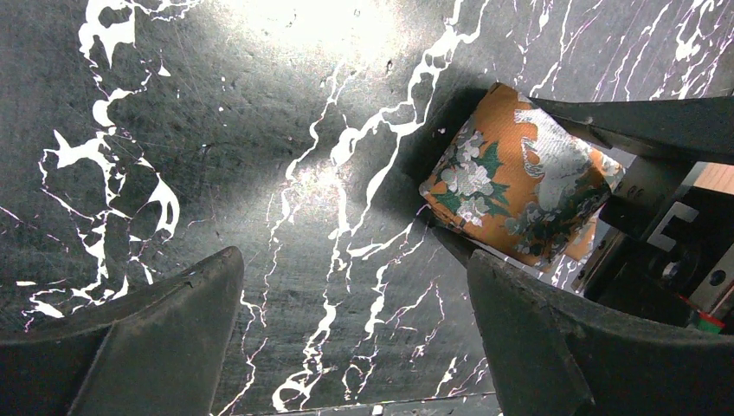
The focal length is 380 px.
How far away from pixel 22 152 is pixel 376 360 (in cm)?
23.0

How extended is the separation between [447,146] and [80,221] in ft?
0.599

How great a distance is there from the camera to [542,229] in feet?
0.609

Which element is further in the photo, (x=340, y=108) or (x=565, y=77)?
(x=565, y=77)

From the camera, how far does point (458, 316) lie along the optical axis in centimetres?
28.2

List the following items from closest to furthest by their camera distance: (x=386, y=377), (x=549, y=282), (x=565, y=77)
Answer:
1. (x=565, y=77)
2. (x=386, y=377)
3. (x=549, y=282)

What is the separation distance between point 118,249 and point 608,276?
241 mm

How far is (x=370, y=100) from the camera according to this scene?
0.184 m

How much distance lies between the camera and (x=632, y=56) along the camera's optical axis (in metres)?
0.240

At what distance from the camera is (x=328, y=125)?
18.1 centimetres

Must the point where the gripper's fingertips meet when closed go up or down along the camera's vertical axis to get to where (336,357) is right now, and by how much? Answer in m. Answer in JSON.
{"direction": "down", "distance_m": 0.080}

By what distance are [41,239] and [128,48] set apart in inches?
3.44

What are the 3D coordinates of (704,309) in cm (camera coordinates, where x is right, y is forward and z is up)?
(11.8, 12.7, -3.4)

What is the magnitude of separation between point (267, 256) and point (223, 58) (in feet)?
0.321

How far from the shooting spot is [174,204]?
169mm

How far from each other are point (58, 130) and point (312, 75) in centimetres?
10.2

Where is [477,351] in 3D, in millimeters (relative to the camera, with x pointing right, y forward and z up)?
(98, 313, -117)

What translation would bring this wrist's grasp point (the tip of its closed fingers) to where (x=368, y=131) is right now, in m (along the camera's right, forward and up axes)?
(0.006, 0.041, 0.059)

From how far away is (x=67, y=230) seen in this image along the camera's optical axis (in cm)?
15.6

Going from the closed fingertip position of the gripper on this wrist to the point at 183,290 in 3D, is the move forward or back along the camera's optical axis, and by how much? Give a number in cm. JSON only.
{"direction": "back", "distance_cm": 5.0}

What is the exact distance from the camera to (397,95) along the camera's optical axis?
18.9cm

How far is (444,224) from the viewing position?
23.0 cm

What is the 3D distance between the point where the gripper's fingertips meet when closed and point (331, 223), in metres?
0.059

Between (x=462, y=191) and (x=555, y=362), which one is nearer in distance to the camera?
(x=555, y=362)

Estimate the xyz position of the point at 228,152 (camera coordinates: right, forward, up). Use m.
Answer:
(-0.060, 0.169, 0.026)

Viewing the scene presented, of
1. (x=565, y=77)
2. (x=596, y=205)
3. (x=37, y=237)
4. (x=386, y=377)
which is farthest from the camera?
(x=386, y=377)

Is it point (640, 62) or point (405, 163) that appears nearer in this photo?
point (405, 163)
